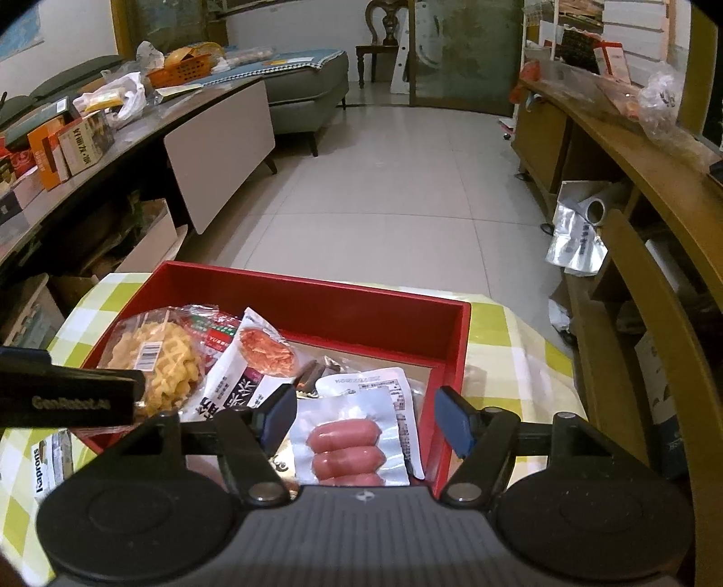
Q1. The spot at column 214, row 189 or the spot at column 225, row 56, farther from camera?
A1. The spot at column 225, row 56

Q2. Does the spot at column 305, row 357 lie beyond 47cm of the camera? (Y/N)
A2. N

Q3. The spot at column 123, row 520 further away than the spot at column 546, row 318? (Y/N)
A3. N

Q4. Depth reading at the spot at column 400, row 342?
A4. Around 26.4cm

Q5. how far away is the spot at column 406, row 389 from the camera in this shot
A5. Around 23.4cm

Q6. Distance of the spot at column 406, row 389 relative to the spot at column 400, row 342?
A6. Around 4.3cm

